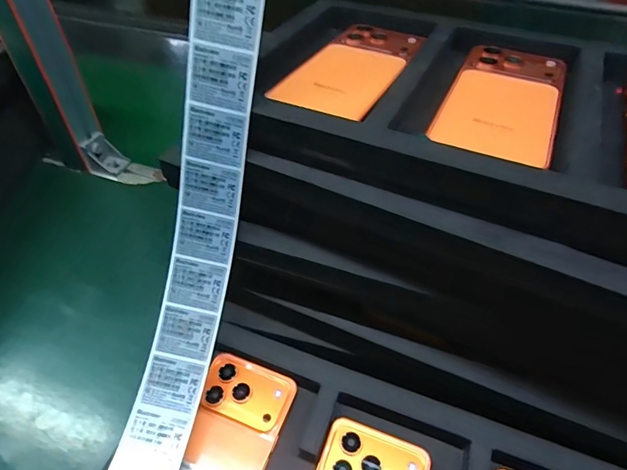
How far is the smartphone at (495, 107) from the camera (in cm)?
30.0
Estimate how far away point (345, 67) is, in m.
0.328
